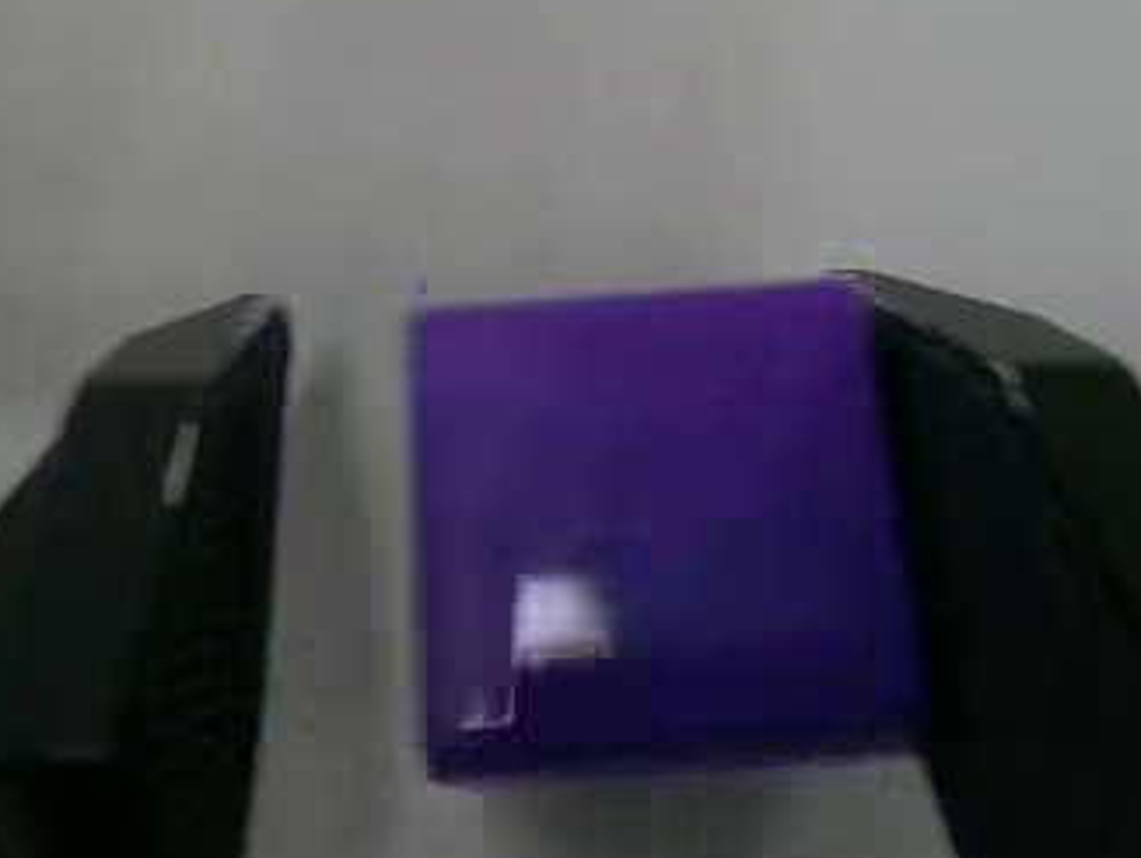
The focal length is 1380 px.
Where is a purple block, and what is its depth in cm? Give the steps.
Pixel: (652, 516)
Edges: (646, 297), (680, 769)
Span in pixels = sqrt((680 - 646)^2 + (769 - 297)^2) = 473 px
Physical span ≈ 2.8 cm
Distance from the camera = focal length * physical span / span in pixels = 1380 * 2.8 / 473 = 8.2 cm
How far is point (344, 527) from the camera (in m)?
0.102
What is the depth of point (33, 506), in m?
0.073
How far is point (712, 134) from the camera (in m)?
0.118
